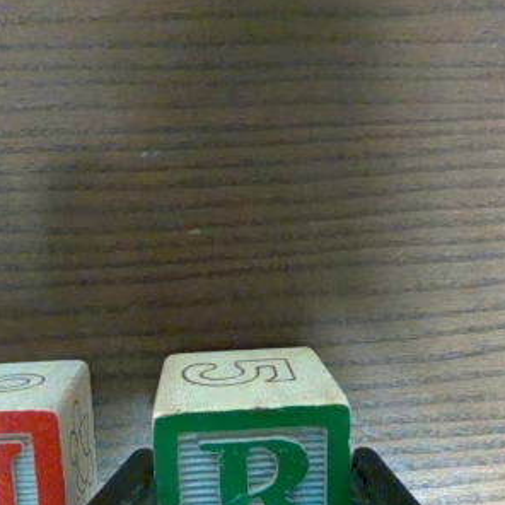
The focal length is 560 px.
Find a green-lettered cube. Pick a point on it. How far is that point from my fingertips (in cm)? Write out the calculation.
Where the fingertips would meet: pixel (237, 483), depth ≈ 9.5 cm
Green-lettered cube: pixel (251, 405), depth ≈ 8.2 cm
Ahead = object depth - fingertip depth = 8.2 - 9.5 = -1.3 cm
Right of the fingertips ≈ 0.2 cm
Down from the fingertips ≈ -1.6 cm
Distance = √(ahead² + right² + down²) = √((-1.3)² + 0.2² + (-1.6)²) = 2.1 cm
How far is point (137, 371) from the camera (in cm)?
11.4
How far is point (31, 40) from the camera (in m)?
0.104
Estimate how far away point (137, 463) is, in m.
0.087
